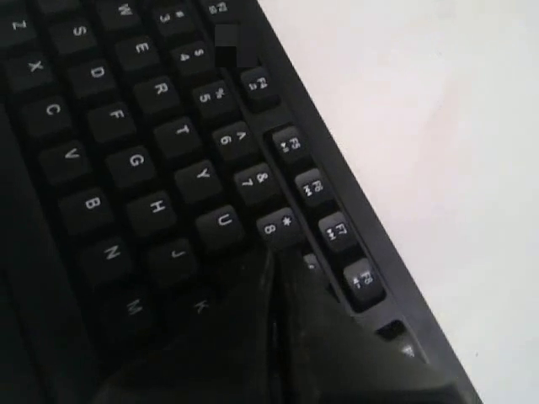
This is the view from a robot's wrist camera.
**Question:** How far forward along the approach axis does the keyboard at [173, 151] sit relative to the gripper's fingertips (cm)? Roughly is fine.
**Answer:** 5cm

**Question:** lateral delta fingertips to the keyboard
In cm, please. Roughly is fine.
**Answer:** left: 4cm

**Question:** To aim the TCP right at the keyboard, is that up or down in the image?
**Answer:** up

